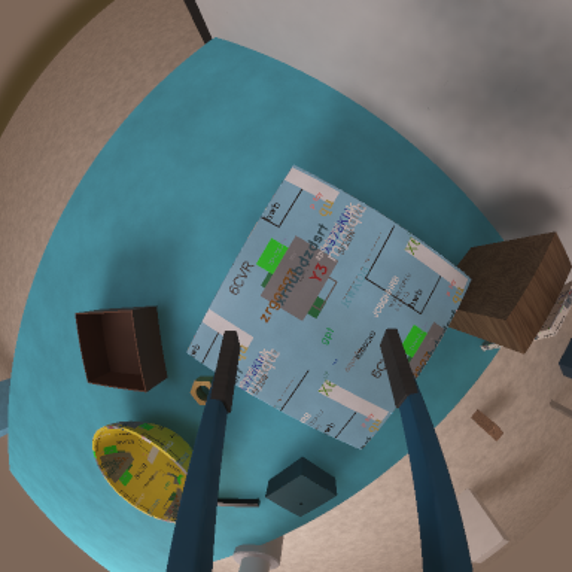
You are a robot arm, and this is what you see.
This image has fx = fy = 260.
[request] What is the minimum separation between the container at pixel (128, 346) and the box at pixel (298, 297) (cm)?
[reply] 7.6 centimetres
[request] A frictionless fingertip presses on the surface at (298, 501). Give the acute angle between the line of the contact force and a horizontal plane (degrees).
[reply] 90 degrees
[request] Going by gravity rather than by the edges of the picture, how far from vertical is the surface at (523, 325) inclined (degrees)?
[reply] 90 degrees
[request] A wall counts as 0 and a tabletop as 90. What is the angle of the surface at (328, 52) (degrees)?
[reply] 0 degrees
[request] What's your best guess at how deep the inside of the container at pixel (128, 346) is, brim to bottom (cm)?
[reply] 4.9 centimetres
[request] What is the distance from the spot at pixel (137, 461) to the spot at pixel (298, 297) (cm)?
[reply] 37.0 centimetres
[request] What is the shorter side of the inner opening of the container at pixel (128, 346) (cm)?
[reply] 9.0 centimetres
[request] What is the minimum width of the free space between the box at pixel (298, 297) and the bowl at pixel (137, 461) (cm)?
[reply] 12.9 centimetres
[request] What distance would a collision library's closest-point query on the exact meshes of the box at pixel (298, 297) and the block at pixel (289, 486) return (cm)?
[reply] 8.8 centimetres
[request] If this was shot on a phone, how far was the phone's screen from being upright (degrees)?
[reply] 85 degrees
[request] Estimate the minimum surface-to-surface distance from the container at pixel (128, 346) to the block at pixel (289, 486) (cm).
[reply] 19.6 centimetres
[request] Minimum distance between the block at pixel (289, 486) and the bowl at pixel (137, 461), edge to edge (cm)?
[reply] 7.6 centimetres
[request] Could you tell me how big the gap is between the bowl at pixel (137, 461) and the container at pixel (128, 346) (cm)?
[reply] 4.4 centimetres
